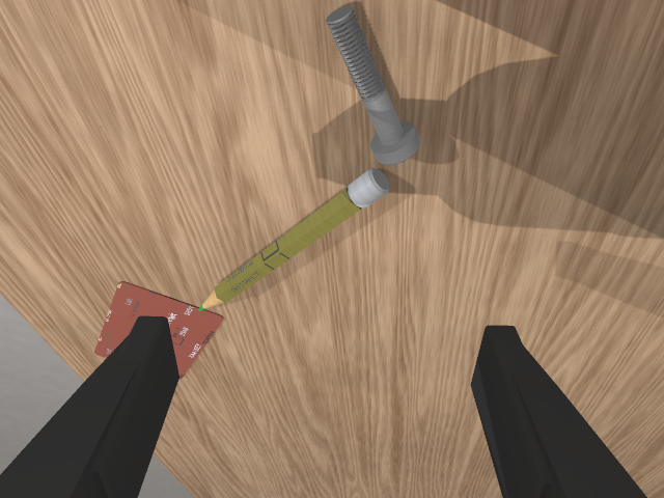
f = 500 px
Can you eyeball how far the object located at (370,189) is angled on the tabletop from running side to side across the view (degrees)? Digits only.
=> 47
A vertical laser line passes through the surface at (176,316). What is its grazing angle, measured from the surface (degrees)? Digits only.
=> 90
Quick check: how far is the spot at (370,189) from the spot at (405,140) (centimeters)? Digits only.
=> 2.4
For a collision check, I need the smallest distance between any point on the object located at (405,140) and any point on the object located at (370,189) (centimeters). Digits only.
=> 0.9
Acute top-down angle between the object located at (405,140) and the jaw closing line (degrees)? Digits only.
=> 64
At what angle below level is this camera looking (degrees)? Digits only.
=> 41
